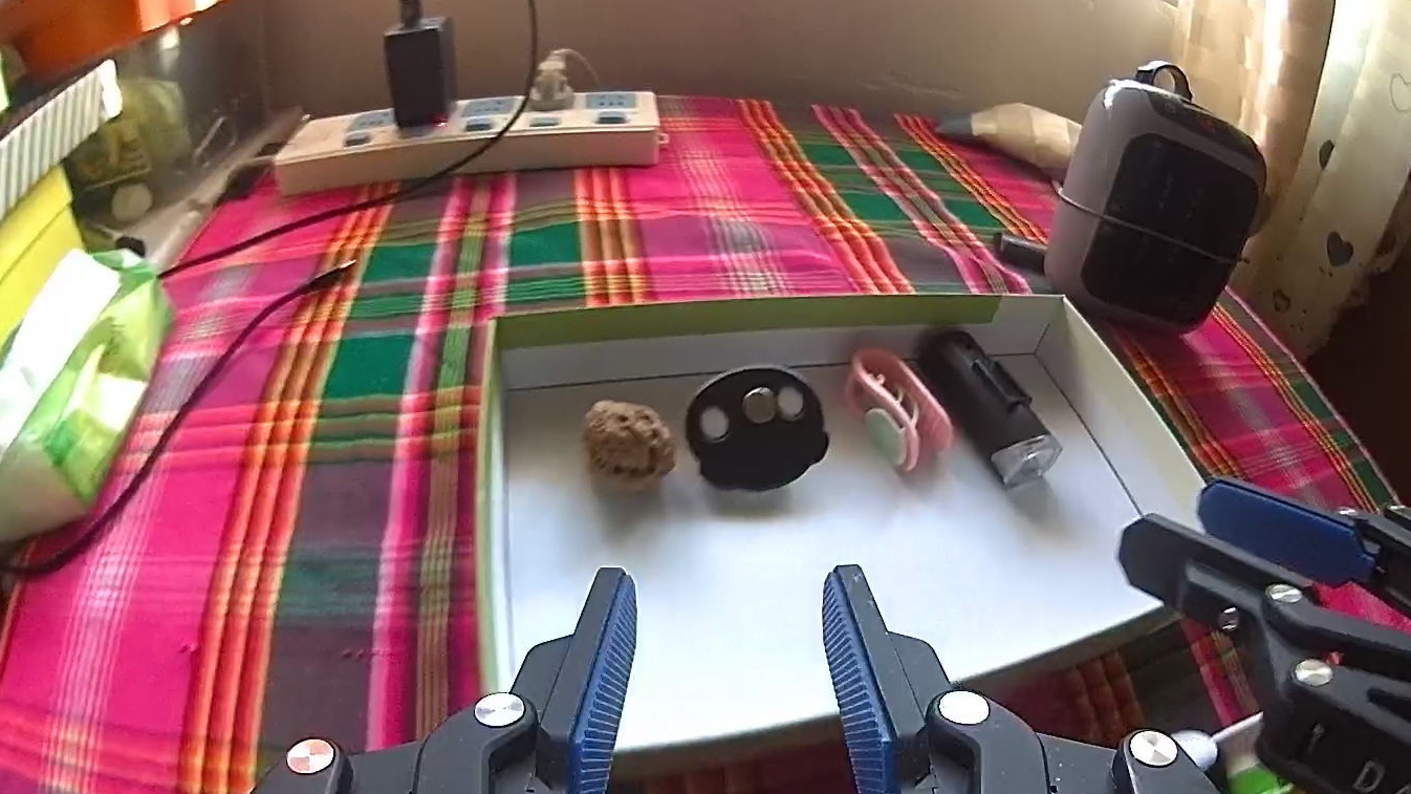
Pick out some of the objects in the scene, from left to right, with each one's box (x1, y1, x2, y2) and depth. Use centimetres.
white power strip: [274, 91, 660, 195], 35.9 cm
white shallow box: [478, 296, 1202, 752], 20.1 cm
pink plastic clip: [845, 347, 954, 472], 23.5 cm
black flashlight: [916, 329, 1062, 488], 22.9 cm
gray portable speaker: [1045, 62, 1266, 330], 26.1 cm

